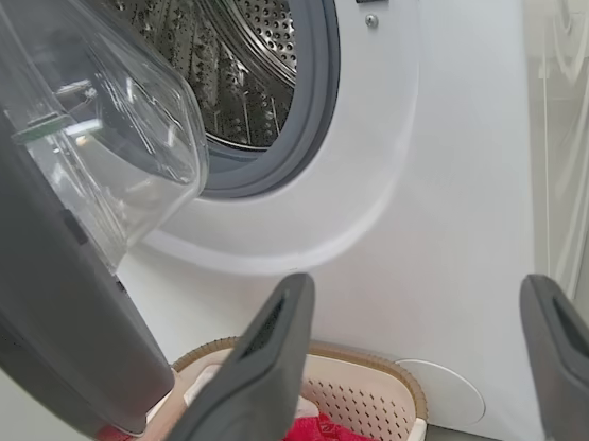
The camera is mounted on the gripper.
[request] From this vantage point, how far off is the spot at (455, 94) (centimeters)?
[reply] 35.5
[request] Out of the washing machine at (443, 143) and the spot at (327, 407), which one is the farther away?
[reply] spot at (327, 407)
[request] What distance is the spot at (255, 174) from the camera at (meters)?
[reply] 0.533
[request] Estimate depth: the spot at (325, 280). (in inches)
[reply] 21.1
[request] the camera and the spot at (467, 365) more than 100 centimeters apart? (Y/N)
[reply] N.
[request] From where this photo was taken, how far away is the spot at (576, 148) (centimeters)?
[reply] 58.8
